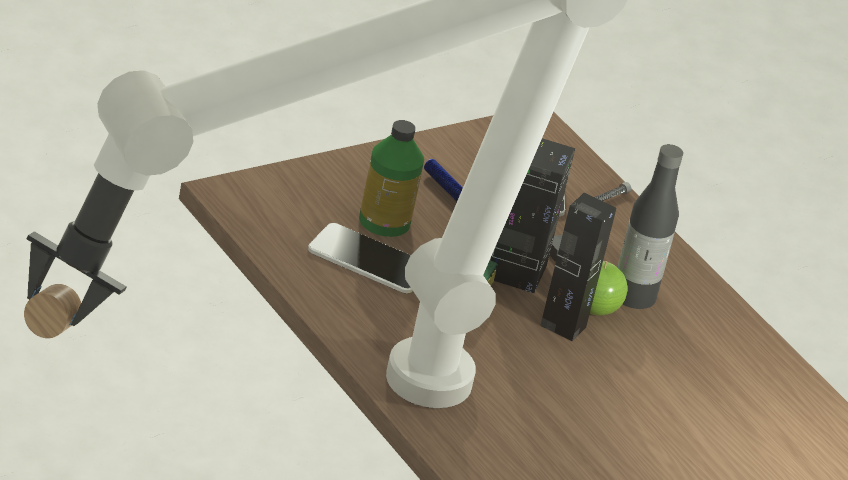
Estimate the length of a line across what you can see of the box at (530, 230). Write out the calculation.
Real size ≈ 20.2 cm
Endpoints: (508, 284), (567, 146)
Size in the image = √((567 - 508)² + (284 - 146)²) = 150 px
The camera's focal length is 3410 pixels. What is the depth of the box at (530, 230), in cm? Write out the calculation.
Depth = focal length × real size / size in the image = 3410 × 20.2 / 150 = 459.2 cm
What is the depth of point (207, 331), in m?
5.685
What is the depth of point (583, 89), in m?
6.488
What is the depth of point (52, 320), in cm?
388.3
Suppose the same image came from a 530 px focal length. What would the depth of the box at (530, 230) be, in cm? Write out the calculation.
Depth = focal length × real size / size in the image = 530 × 20.2 / 150 = 71.4 cm
